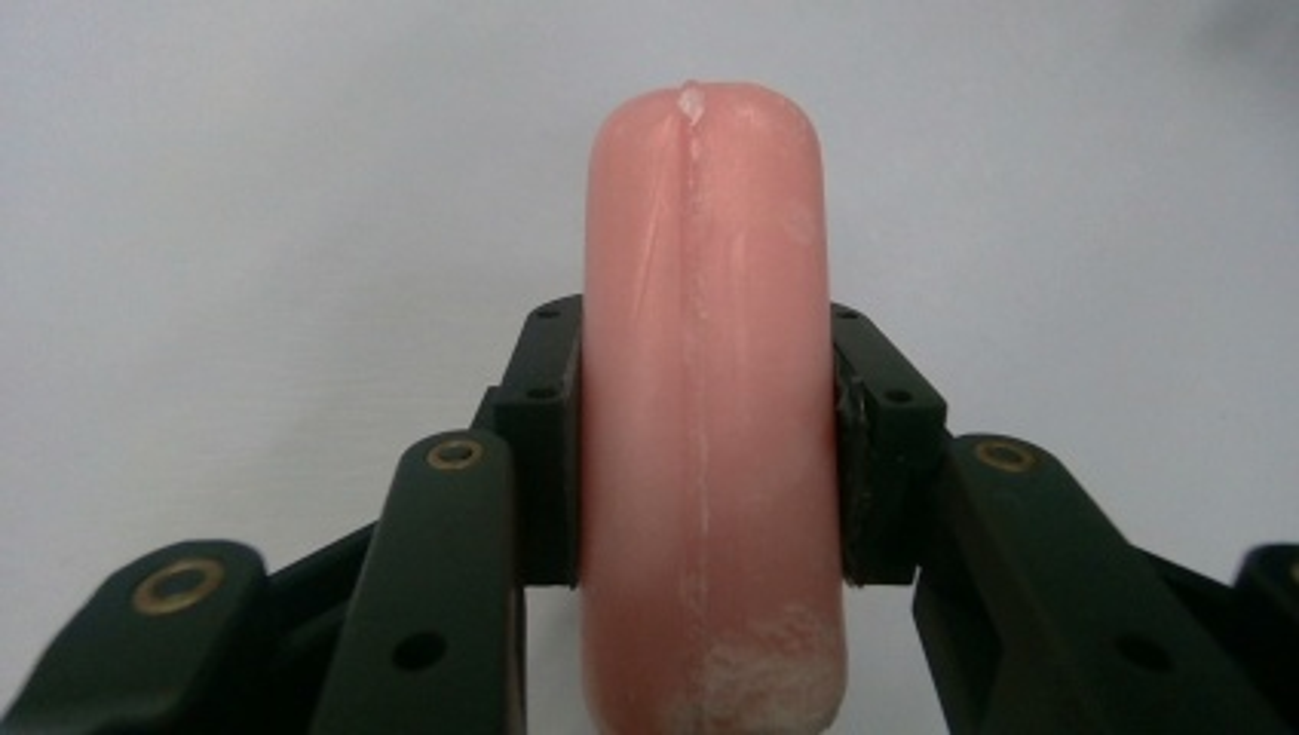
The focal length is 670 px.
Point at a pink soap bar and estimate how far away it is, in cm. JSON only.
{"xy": [709, 506], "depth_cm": 7.5}
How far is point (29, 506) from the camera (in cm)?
13.5
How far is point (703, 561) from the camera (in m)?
0.073
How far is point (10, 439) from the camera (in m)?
0.137
